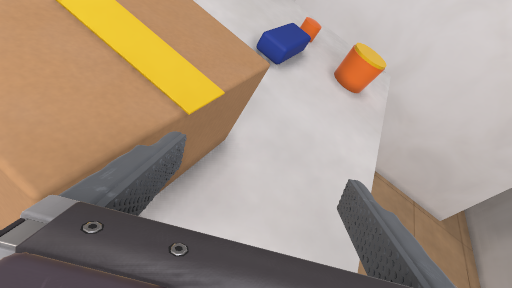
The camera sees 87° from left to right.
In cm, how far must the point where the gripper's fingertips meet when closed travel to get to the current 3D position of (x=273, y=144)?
38.9

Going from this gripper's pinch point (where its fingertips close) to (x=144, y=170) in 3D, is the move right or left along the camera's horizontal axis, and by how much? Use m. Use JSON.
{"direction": "left", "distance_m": 0.054}

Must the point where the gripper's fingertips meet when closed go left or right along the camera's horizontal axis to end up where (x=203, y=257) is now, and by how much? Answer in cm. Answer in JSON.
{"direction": "left", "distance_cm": 1.8}

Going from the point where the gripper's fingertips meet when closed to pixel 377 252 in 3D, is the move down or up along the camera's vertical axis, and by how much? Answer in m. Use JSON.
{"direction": "down", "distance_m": 0.031}

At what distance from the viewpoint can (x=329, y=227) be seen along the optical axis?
49.9 centimetres

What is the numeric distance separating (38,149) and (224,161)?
31.9 centimetres

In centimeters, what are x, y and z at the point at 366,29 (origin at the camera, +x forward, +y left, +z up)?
(165.3, -66.9, 69.3)

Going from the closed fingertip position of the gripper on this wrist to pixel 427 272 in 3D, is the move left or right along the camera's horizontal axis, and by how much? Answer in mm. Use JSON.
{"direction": "right", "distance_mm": 59}

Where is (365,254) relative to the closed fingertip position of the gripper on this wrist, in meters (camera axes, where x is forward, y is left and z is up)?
(-0.048, -0.050, -0.036)

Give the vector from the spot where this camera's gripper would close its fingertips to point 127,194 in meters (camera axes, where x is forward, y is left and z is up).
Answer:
(-0.080, 0.054, 0.000)

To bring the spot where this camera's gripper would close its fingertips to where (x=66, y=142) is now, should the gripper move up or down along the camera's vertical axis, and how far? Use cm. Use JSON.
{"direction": "up", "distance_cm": 2.0}

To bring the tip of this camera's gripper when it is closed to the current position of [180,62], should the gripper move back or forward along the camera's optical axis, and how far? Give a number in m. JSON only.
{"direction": "forward", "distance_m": 0.110}

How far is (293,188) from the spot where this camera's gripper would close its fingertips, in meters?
0.35

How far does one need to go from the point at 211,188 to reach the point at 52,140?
0.27 metres

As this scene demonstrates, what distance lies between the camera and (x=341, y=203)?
0.18m

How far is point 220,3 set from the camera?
88.8 cm

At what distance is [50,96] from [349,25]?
5.871 feet

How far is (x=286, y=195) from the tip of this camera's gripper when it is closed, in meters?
0.33

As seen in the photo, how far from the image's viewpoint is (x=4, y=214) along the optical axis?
220 mm

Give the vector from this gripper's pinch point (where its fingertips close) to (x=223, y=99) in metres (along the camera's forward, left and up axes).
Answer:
(0.138, 0.044, 0.072)
